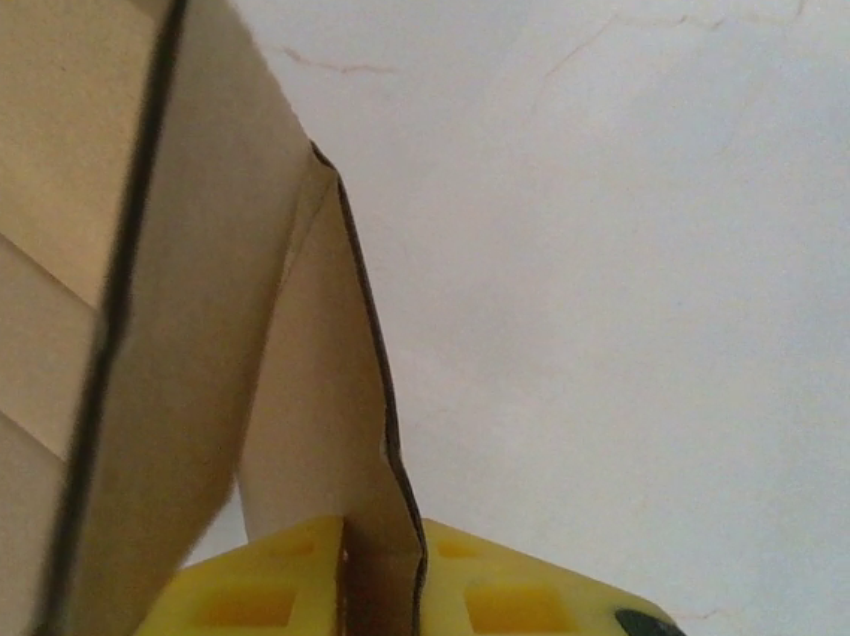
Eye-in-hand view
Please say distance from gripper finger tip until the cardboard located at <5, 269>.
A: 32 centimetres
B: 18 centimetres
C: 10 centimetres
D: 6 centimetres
B
